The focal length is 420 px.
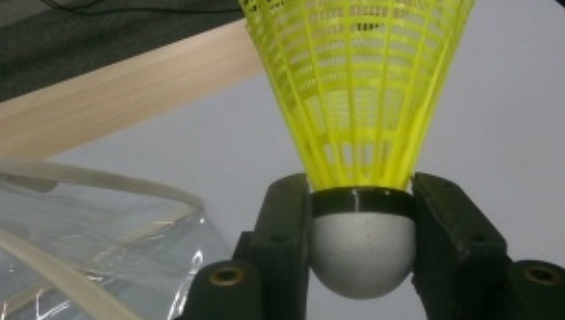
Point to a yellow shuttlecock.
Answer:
(359, 76)

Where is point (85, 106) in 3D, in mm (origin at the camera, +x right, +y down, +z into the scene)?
(-198, -53, 445)

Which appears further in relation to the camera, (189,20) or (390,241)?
(189,20)

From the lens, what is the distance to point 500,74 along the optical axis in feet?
1.564

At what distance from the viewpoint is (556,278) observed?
6.5cm

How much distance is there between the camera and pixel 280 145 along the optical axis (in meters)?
0.408

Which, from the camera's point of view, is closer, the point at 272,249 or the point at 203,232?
the point at 272,249

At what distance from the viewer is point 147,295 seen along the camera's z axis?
32.7 centimetres

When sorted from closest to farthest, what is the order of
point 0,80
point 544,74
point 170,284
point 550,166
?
point 170,284 → point 550,166 → point 544,74 → point 0,80

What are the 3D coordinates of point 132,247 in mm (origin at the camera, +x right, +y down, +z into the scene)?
(-120, 71, 344)

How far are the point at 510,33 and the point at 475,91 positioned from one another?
0.402 feet

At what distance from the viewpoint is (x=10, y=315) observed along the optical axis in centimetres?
31.7

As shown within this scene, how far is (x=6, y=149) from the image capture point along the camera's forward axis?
0.413m

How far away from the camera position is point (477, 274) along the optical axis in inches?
2.77

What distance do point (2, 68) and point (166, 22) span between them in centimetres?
50.1

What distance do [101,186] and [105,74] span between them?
25.4 cm

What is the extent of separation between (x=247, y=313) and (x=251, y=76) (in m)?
0.436

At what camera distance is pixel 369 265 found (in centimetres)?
8.8
